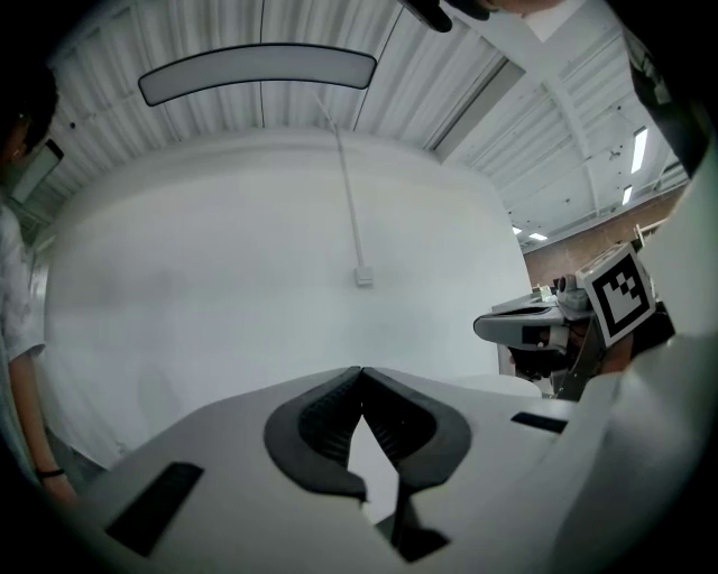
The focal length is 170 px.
<question>From this vantage point, how far off is the surface at (291, 375), in centimeters? A rough figure will do. Digits only.</question>
<answer>67</answer>
<question>Give me the range from the camera to the surface at (451, 161). In centimeters, please. A rough figure will do. Digits only.</question>
<answer>135</answer>
<question>Kindly provide the distance between the surface at (451, 161) and the surface at (461, 233). In centimeters, please. A rough figure will do. Digits only.</question>
<answer>87</answer>
<question>What depth does the camera see the surface at (279, 360) at, in centimeters? A rough figure will do. Digits only.</question>
<answer>67</answer>
<question>Can you tell me whether the surface at (284, 179) or the surface at (461, 233) is closer to the camera?</question>
<answer>surface at (284, 179)</answer>
<question>What's nearer the camera in this picture, the surface at (332, 363) or the surface at (431, 326)?</question>
<answer>surface at (332, 363)</answer>
<question>How much distance lies between the surface at (332, 363) and the surface at (431, 326), point to point, in centimeters? A rough figure will do. Digits only.</question>
<answer>58</answer>
